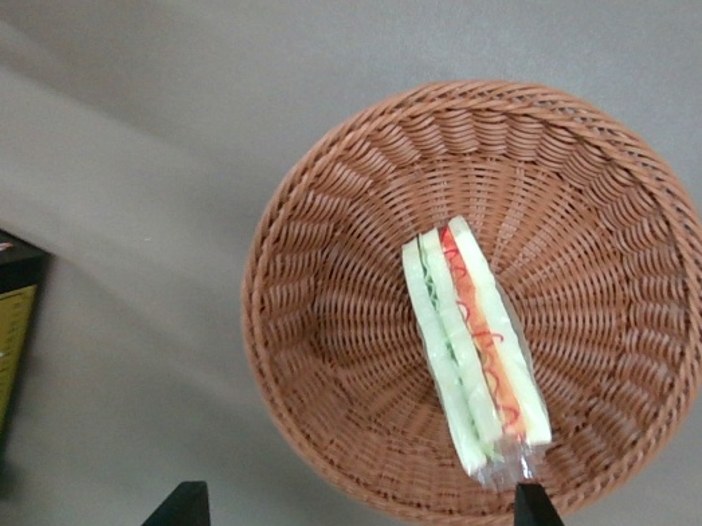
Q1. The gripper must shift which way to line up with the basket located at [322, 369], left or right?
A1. Confirmed: left.

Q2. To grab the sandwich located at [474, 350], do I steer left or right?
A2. I'm going with right.

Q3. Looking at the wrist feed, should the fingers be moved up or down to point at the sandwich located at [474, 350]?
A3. It's up.

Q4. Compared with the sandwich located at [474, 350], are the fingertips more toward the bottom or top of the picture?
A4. The fingertips are closer to the bottom edge than the sandwich located at [474, 350].

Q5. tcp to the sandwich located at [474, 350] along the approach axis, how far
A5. It's 126 mm.

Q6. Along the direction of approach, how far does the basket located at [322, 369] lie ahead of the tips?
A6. 222 mm more.

